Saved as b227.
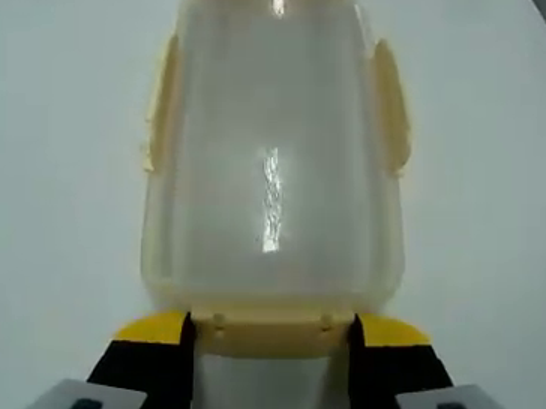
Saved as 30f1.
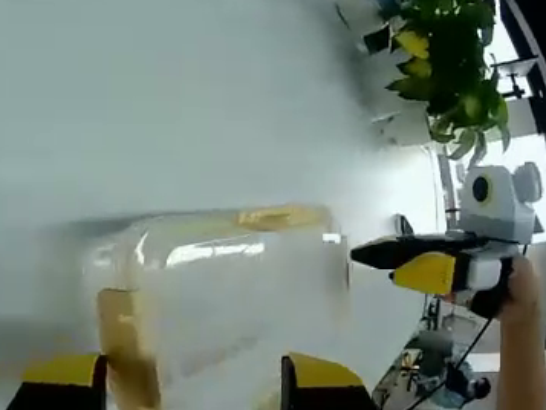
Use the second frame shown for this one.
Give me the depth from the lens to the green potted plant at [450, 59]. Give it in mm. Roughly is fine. ~446 mm
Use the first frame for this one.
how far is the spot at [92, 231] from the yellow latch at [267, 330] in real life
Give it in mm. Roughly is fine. ~94 mm
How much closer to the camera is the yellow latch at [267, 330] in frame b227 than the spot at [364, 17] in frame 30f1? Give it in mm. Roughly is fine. 519 mm
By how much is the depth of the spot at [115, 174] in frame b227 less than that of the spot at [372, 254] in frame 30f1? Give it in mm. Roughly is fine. 137 mm
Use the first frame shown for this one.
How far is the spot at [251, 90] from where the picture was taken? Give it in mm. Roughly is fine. ~146 mm
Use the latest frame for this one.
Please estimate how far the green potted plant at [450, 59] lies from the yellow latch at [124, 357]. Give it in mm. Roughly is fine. ~582 mm
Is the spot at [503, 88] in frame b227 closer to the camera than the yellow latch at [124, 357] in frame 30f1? nope
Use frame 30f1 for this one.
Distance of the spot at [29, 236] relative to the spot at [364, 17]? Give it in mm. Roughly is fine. ~744 mm
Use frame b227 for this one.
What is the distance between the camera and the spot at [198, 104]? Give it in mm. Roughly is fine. ~143 mm
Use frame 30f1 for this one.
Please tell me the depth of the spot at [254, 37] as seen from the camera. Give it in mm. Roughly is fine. ~322 mm
